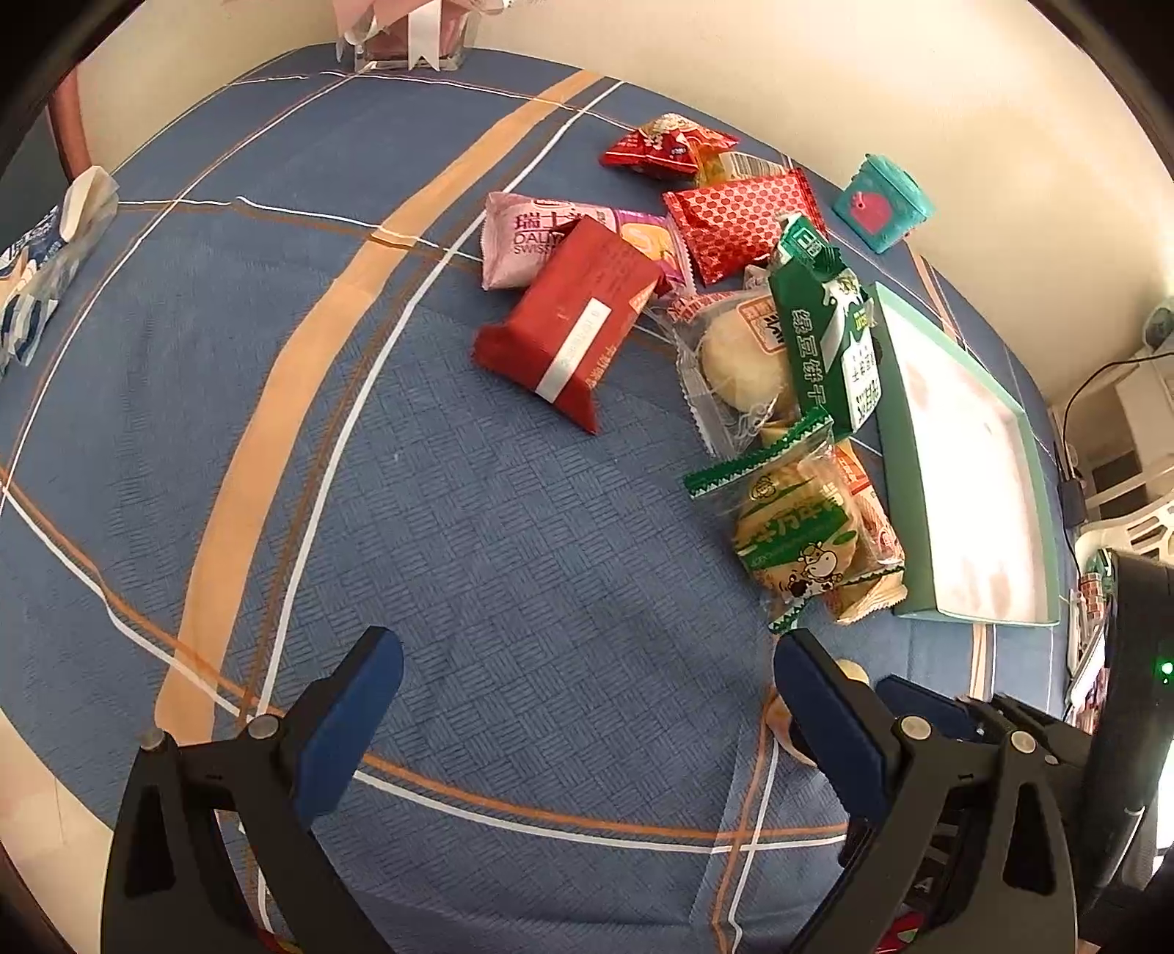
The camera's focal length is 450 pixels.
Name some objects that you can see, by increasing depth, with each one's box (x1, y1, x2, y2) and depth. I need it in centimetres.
green snack packet: [769, 214, 880, 441], 14.0 cm
dark red snack packet: [473, 218, 663, 434], 15.4 cm
clear plastic bag: [684, 409, 866, 633], 15.4 cm
pink snack packet: [481, 192, 696, 296], 16.6 cm
clear plastic bag: [652, 289, 798, 460], 17.0 cm
red patterned snack packet: [664, 170, 825, 285], 21.7 cm
red patterned snack packet: [600, 114, 739, 178], 22.0 cm

